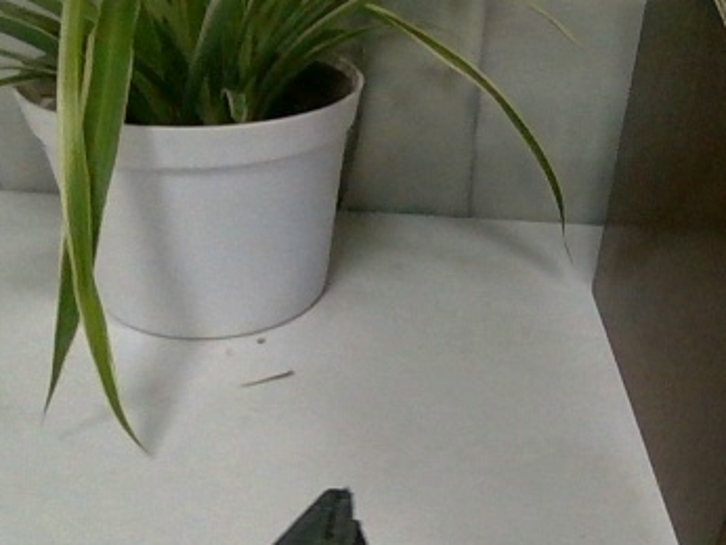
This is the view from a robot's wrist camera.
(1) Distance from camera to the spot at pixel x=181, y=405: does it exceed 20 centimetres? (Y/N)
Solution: Y
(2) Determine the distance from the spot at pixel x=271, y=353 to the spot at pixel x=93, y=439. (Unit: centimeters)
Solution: I'd say 11.0 centimetres.
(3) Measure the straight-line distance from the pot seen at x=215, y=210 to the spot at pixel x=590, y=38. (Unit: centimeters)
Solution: Best guess: 28.3 centimetres.
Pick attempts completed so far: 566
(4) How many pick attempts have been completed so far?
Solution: 566 pick attempts have been completed so far.
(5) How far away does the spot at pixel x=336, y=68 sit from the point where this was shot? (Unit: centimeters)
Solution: About 52.5 centimetres from the camera.
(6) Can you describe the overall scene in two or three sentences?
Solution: A leafy green plant in a white pot stands on a pale surface against a light grey wall. Some of its long leaves hang over the rim, and a few bits of debris lie in front of it. A dark brownish panel stands on the right, and a dark pointed shape pokes in at the bottom edge.
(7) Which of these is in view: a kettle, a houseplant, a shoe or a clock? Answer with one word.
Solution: Houseplant
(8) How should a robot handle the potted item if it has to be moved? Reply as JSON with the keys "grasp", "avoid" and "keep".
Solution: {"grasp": "the rim or sides of the pot", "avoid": "pulling or crushing the long leaves", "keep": "upright so soil does not spill"}
